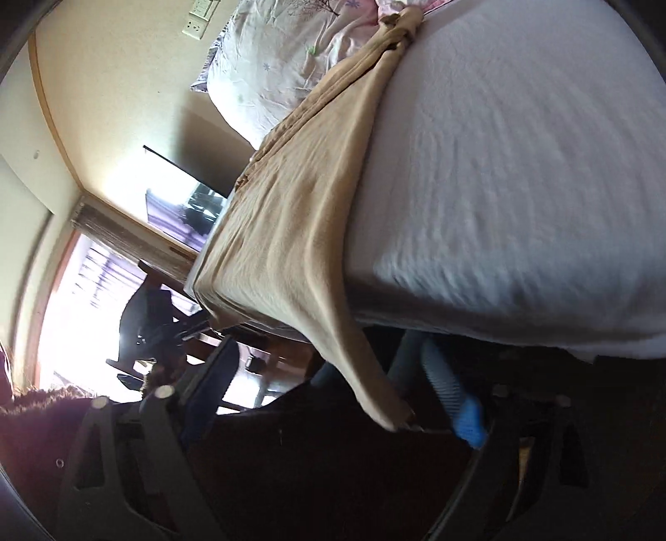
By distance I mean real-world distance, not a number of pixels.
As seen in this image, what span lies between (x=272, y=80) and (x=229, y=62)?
0.15 metres

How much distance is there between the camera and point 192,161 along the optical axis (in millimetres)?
1093

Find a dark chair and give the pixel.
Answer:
(154,316)

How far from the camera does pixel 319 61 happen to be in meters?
0.38

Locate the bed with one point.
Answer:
(520, 167)

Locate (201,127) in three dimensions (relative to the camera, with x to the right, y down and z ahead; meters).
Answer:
(-0.545, -0.606, 0.860)

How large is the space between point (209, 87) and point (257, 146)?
0.26 metres

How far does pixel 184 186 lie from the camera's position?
110.1cm

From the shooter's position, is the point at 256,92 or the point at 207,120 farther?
the point at 207,120

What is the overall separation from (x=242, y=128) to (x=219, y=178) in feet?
2.10

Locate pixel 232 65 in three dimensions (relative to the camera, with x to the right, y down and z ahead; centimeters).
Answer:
(-23.4, -49.1, 43.2)

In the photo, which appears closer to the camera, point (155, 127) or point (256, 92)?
point (256, 92)

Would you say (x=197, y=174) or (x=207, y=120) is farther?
(x=197, y=174)

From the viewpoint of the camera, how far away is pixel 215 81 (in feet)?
1.70

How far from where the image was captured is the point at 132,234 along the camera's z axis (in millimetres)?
2697

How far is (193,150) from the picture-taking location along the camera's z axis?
1013mm

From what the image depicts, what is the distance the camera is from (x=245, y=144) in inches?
36.47

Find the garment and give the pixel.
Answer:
(291,233)

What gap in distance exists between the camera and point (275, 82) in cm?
44.0

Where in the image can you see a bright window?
[75, 300]

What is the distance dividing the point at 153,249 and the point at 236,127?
309.5 cm
